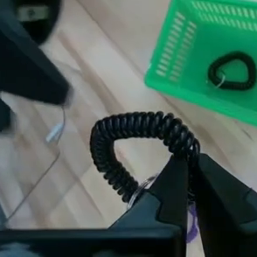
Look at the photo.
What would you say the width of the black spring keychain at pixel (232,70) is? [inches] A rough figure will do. I'd put it at 2 inches.
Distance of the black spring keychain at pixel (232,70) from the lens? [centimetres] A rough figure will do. Its depth is about 33 centimetres.
